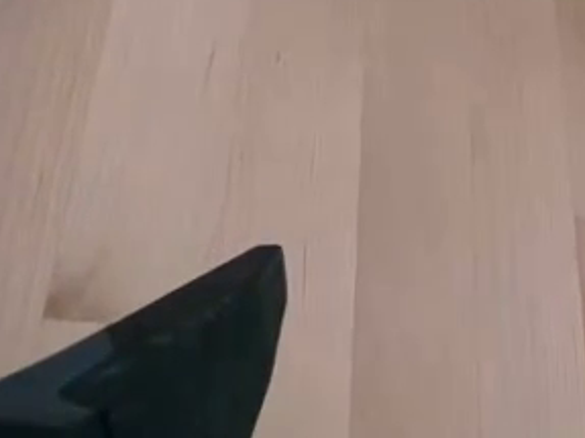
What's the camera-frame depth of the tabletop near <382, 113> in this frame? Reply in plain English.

The tabletop near <382, 113> appears at a camera distance of 25.2 cm.

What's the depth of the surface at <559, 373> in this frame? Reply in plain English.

The surface at <559, 373> appears at a camera distance of 23.3 cm.

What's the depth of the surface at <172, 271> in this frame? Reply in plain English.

The surface at <172, 271> appears at a camera distance of 22.1 cm.

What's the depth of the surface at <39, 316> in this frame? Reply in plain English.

The surface at <39, 316> appears at a camera distance of 21.1 cm.

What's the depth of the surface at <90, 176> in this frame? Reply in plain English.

The surface at <90, 176> appears at a camera distance of 22.6 cm.

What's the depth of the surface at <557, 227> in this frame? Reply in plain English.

The surface at <557, 227> appears at a camera distance of 25.2 cm.

